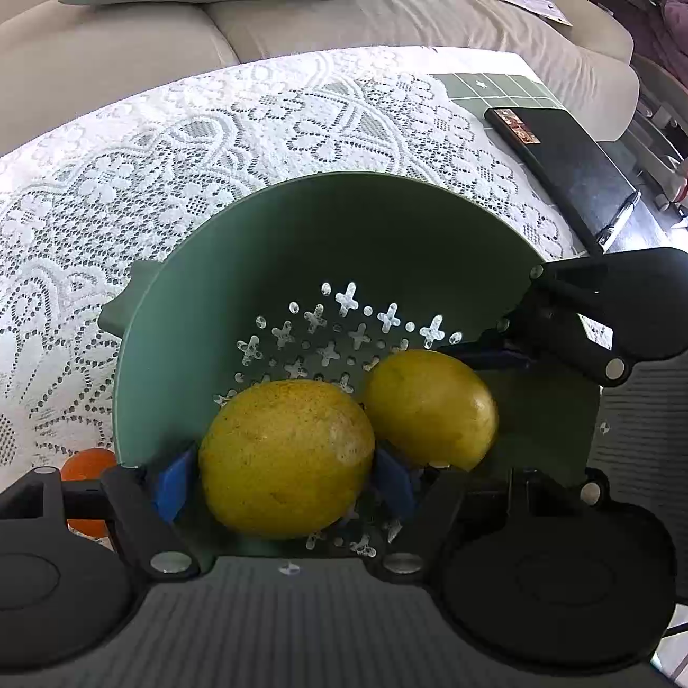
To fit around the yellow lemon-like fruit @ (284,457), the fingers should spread 6.1 centimeters.
